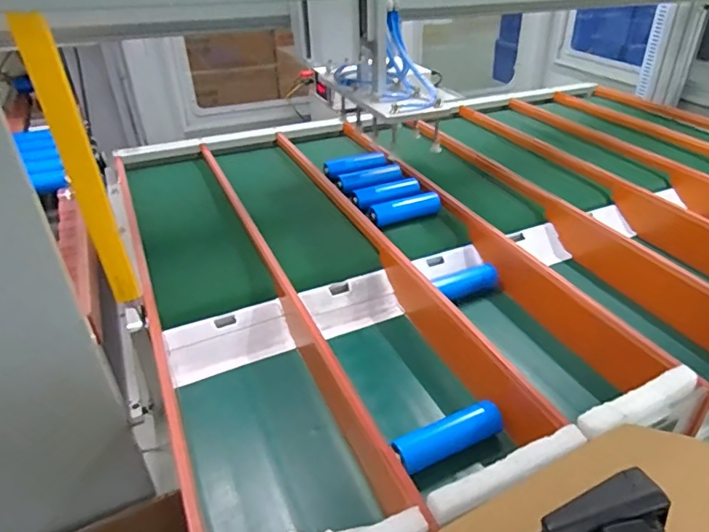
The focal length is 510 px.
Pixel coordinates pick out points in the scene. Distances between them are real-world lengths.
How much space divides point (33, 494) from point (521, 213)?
873 millimetres

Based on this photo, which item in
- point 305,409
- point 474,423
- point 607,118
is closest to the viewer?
point 474,423

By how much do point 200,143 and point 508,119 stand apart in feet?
2.737

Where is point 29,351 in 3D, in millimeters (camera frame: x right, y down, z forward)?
(-296, 79, 500)

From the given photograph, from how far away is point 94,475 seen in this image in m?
0.627

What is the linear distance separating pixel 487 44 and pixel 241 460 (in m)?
2.490

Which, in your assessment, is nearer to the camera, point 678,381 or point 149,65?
point 678,381

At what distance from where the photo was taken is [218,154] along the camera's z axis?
4.010 ft

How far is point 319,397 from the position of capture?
0.682 meters

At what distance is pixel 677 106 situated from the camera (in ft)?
4.919

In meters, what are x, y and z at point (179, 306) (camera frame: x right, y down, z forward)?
(-0.256, 0.060, 0.784)

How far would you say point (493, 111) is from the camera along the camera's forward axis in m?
1.458

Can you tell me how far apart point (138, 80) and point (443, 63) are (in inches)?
65.92

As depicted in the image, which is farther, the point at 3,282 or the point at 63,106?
the point at 63,106

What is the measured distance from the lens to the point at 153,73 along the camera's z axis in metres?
1.446

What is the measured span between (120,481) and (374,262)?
0.473 metres

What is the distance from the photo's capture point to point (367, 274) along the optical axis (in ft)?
2.747

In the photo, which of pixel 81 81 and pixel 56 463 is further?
pixel 81 81

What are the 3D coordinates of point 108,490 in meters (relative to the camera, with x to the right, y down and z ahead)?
(-0.292, 0.269, 0.644)

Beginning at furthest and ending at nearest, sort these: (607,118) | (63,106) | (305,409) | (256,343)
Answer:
(607,118)
(256,343)
(305,409)
(63,106)

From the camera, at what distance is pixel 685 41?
1375 mm

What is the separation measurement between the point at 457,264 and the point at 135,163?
76.7 centimetres

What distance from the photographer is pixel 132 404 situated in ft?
2.736
